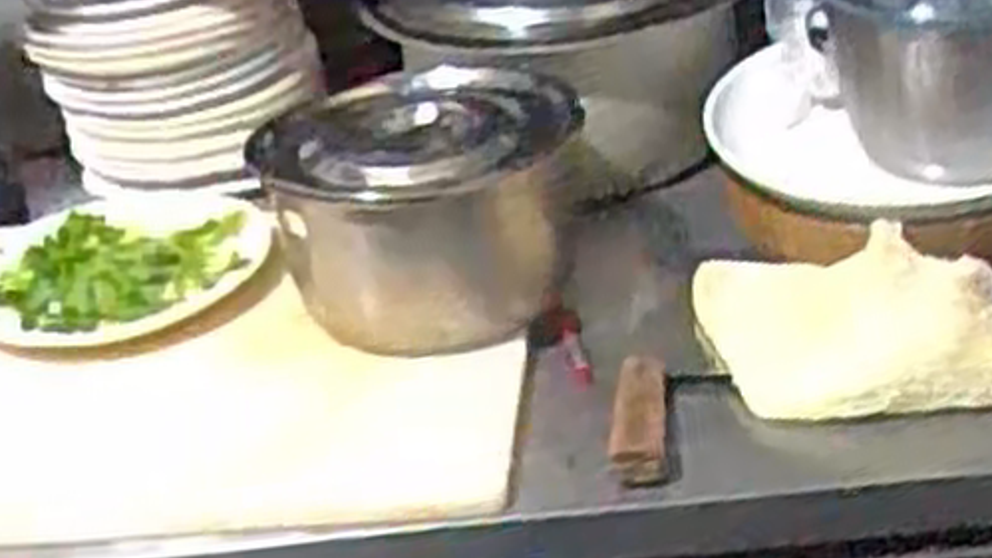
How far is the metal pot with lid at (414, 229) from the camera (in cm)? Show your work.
Opposite edges: (244, 160), (582, 160)
True span ≈ 23.8 cm
Span in the image = 582 − 244 = 338 px
Focal length ≈ 1550 px
Depth = focal length × true span ÷ span in the image = 1550 × 23.8 ÷ 338 = 109.1 cm
